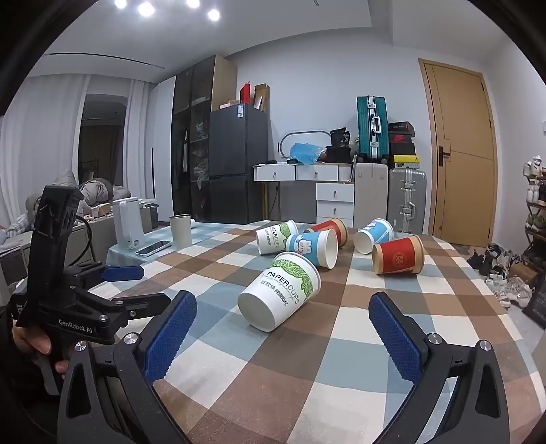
In camera coordinates, the surface at (x=319, y=76) has a depth of two hundred fifteen centimetres.
Of the surface at (x=319, y=160) and the surface at (x=169, y=271), the one sitting further away is the surface at (x=319, y=160).
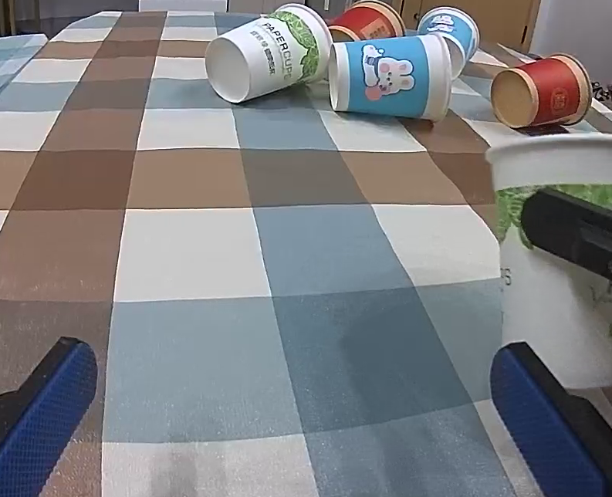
In camera coordinates, the surface at (x=292, y=376) has a depth of nineteen centimetres.
Of the surface at (x=160, y=128) and the surface at (x=393, y=271), the one sitting further away is the surface at (x=160, y=128).
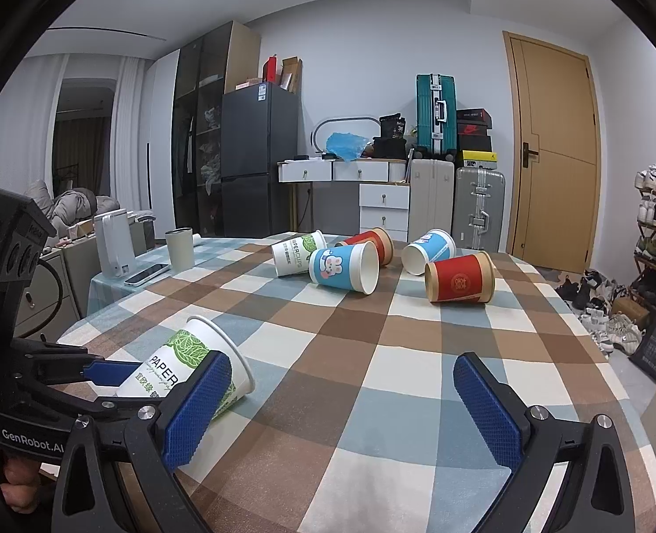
In camera coordinates, the surface at (x=253, y=134) has a depth of two hundred sixteen centimetres.
Of the surface at (x=343, y=331) and the surface at (x=290, y=293), the one sitting further away is the surface at (x=290, y=293).
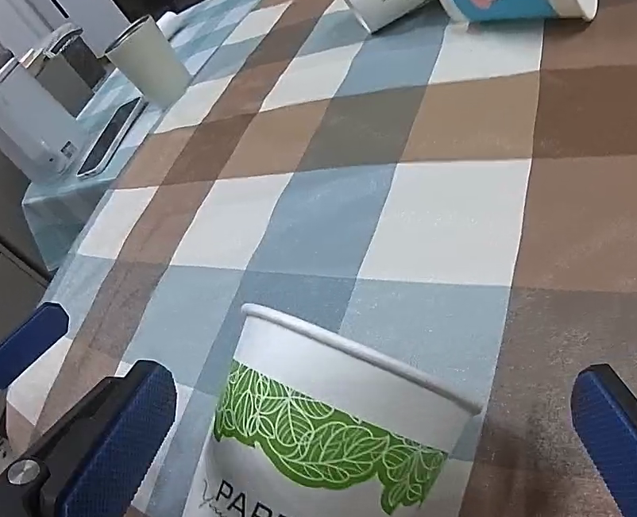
In camera coordinates, the surface at (x=579, y=125) has a depth of twenty centimetres.
Of the surface at (x=485, y=272) and the surface at (x=287, y=360), the one sitting further away is the surface at (x=485, y=272).
